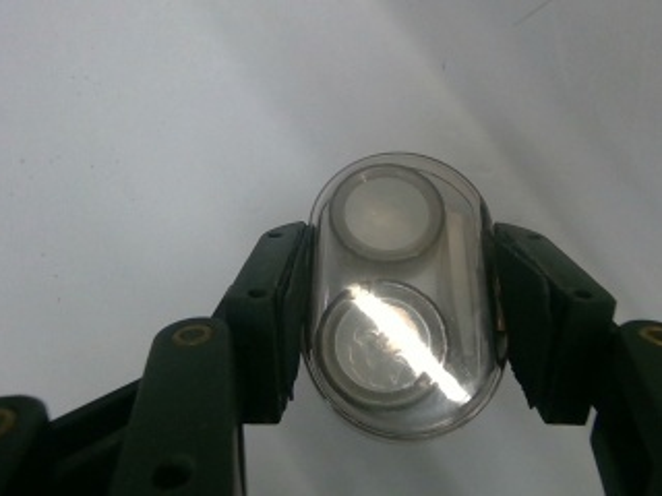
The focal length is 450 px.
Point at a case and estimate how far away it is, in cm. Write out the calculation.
Pixel: (402, 296)
Endpoints: (311, 296), (491, 296)
Apparent size = 491 − 311 = 180 px
Real size ≈ 3.4 cm
Distance = focal length × real size / apparent size = 450 × 3.4 / 180 = 8.5 cm
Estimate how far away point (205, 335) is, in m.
0.07
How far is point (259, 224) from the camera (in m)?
0.14
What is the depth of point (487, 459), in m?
0.13
